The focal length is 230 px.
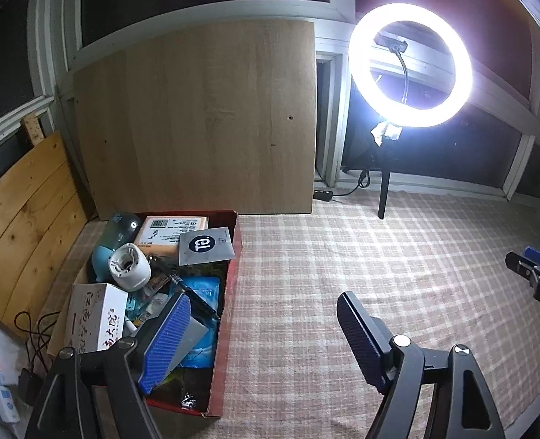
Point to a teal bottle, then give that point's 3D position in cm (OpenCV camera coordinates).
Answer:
[118, 233], at (-25.1, 2.0, 32.0)

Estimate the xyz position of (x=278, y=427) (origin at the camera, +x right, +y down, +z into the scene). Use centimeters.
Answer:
(1.4, 25.6, 19.7)

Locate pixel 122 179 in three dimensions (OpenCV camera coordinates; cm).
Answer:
(-34.4, -9.9, 45.3)

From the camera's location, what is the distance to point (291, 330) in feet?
1.00

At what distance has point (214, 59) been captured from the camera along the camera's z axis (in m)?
0.34

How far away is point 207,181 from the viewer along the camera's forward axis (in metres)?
0.47

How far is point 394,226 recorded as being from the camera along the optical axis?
0.47 metres

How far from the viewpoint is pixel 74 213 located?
0.45 metres

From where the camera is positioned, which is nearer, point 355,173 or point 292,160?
point 292,160

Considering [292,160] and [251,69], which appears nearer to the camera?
[251,69]

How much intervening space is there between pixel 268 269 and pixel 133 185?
361 millimetres

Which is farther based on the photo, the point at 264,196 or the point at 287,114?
the point at 264,196

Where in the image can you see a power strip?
(2, 394)

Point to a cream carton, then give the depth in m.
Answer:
(170,231), 0.333 m

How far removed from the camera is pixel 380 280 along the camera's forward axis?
366 mm

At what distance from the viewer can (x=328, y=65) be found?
403 millimetres

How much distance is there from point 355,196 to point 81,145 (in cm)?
71.1

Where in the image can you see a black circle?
(206, 246)

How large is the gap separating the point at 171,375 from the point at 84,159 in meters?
0.53

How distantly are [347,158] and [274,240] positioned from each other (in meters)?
0.31

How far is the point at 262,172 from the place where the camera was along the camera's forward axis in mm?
458

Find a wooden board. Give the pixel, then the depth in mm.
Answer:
(200,117), 399 mm

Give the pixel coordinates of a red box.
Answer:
[230, 274]
